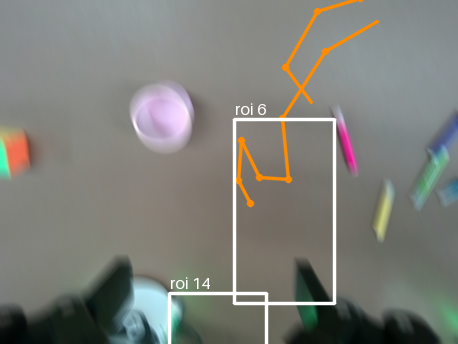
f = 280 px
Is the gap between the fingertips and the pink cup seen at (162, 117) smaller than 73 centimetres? yep
